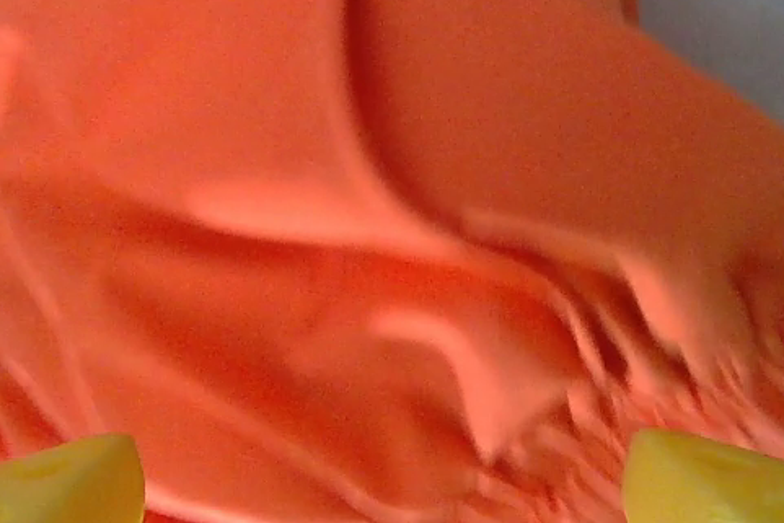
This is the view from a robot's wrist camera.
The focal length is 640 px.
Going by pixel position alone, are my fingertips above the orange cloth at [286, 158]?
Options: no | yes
no
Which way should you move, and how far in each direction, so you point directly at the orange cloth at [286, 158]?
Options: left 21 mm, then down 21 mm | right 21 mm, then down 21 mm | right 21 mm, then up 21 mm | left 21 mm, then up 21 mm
left 21 mm, then up 21 mm
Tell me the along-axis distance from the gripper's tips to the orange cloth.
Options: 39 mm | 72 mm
72 mm
